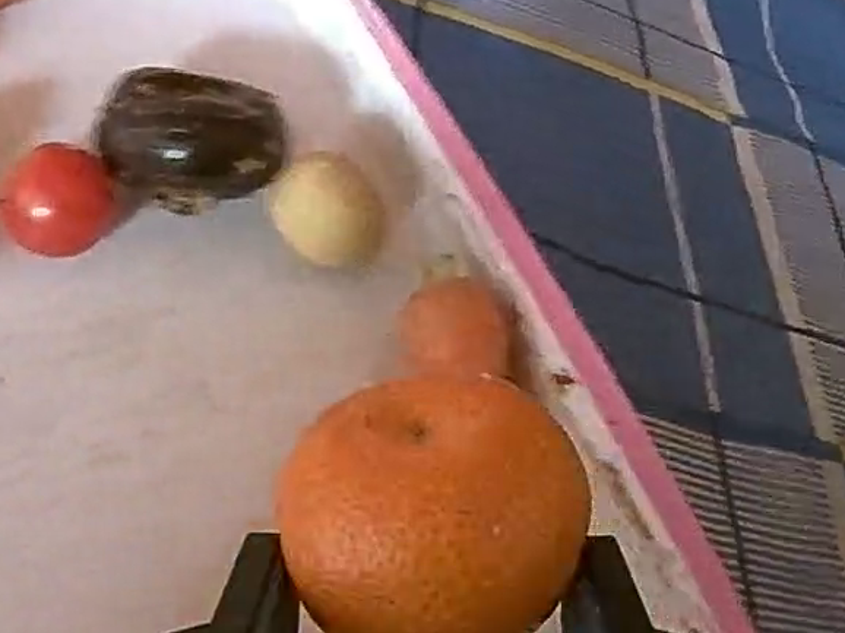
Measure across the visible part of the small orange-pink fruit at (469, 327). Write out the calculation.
Actual size: about 2.5 cm
Edge pixels: (399, 327), (512, 327)
Apparent size = 512 - 399 = 113 px
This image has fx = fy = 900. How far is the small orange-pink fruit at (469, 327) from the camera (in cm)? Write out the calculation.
Depth = focal length * actual size / apparent size = 900 * 2.5 / 113 = 19.9 cm
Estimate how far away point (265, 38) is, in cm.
26.8
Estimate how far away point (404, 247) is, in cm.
22.8
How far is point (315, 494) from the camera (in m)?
0.10
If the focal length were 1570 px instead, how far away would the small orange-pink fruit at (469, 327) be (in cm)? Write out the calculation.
Depth = focal length * actual size / apparent size = 1570 * 2.5 / 113 = 34.7 cm
